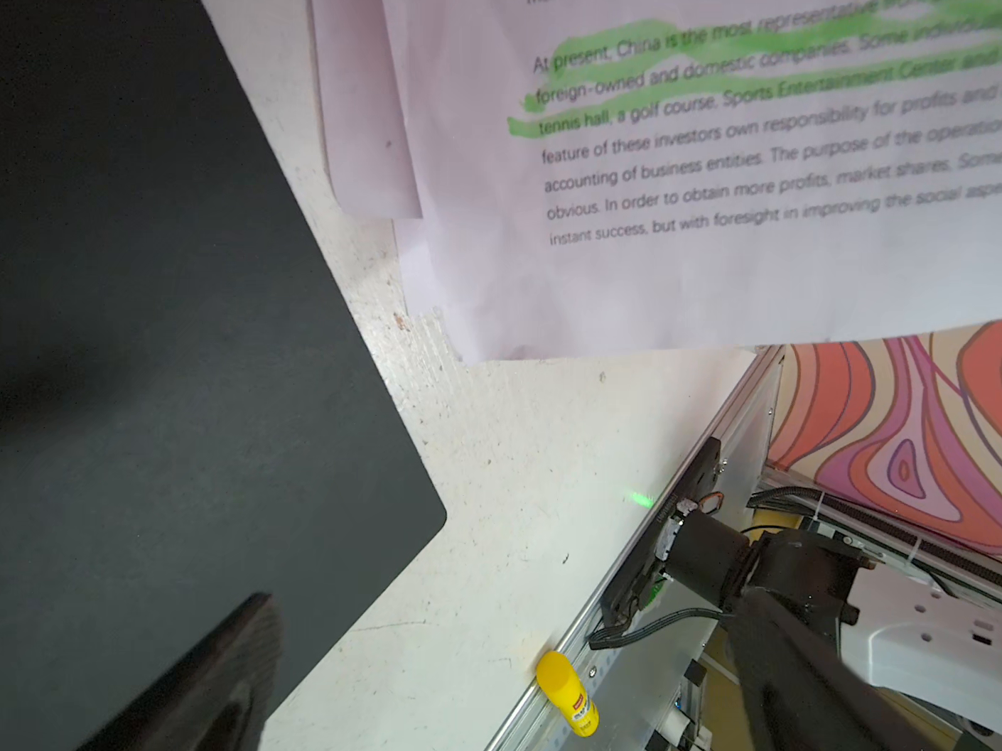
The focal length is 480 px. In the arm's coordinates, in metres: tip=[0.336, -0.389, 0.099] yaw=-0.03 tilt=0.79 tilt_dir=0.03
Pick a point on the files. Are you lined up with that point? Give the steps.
Files: pixel (773, 156)
Spot straight below the gripper: (300, 448)
Gap right in the picture ≈ 0.076 m
Gap up in the picture ≈ 0.079 m
Picture right, in the arm's axes = (cos(yaw), sin(yaw)) = (cos(-0.03), sin(-0.03)) = (1.000, -0.030)
Picture up, in the arm's axes = (-sin(yaw), cos(yaw)) = (0.030, 1.000)
Move = gap right * picture right + gap up * picture up = 0.076 * (1.000, -0.030) + 0.079 * (0.030, 1.000) = (0.078, 0.077) m
New position = tip + move = (0.336, -0.389) + (0.078, 0.077) = (0.414, -0.312) m
Length of the move = sqrt(0.078^2 + 0.077^2) = 0.110 m
Lined up (within 0.02 m)? 0.110 >= 0.02, so no
